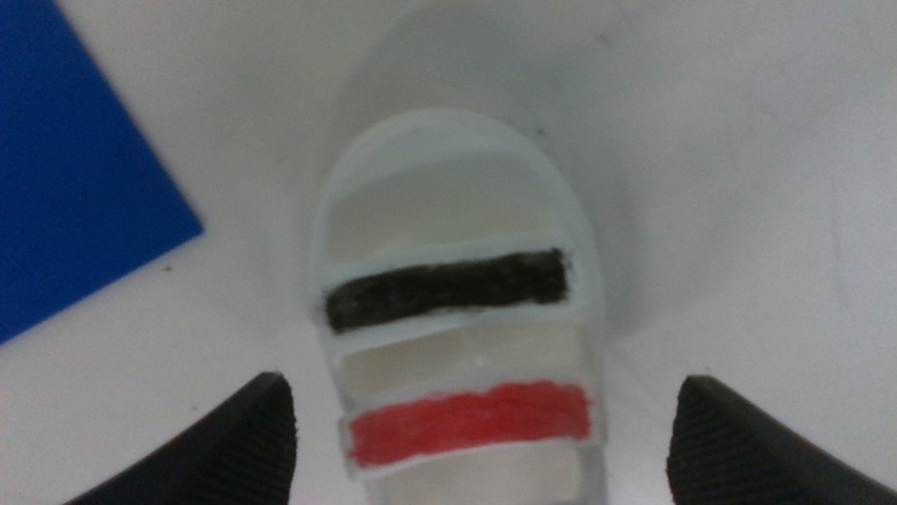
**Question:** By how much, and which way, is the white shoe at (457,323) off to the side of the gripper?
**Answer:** 0.5 centimeters to the left

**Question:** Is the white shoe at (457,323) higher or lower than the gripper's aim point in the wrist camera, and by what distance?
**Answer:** 2.1 centimeters up

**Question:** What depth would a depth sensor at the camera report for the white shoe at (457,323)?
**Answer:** around 11.0 centimeters

